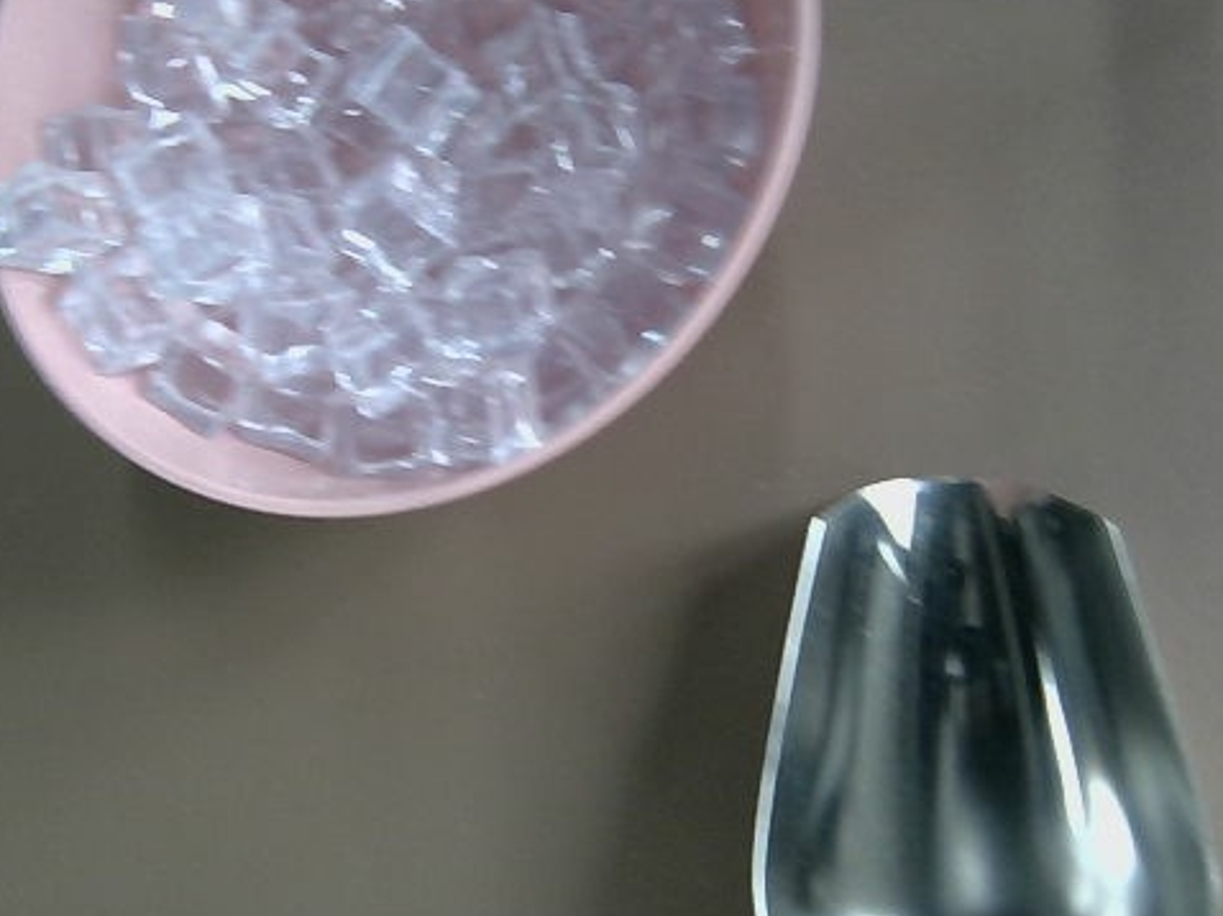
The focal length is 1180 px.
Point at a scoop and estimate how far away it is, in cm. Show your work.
Pixel: (963, 886)
Edges: (766, 762), (1183, 762)
Size in pixels = 1183 - 766 = 417 px
True size: about 9.1 cm
Distance = focal length * true size / size in pixels = 1180 * 9.1 / 417 = 25.8 cm
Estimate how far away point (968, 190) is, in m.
0.30
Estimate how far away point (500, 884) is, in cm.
31.6
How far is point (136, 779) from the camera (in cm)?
33.9
